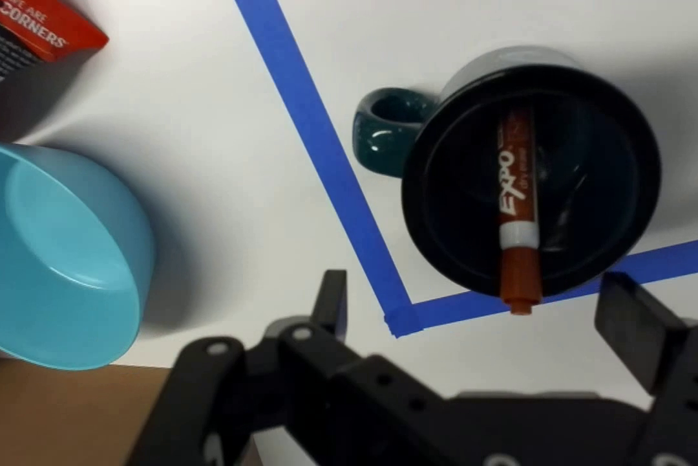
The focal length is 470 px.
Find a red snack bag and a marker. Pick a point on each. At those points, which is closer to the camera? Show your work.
Red snack bag: at (61, 33), depth ≈ 27.4 cm
Marker: at (519, 187), depth ≈ 21.6 cm
Compare the depths: 21.6 < 27.4
Closer: marker
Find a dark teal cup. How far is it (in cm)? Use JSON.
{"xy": [383, 139], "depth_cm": 21.1}
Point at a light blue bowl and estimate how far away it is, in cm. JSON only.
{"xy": [79, 259], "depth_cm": 38.3}
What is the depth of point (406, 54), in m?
0.265
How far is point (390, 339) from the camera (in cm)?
37.3
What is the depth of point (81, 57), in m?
0.299
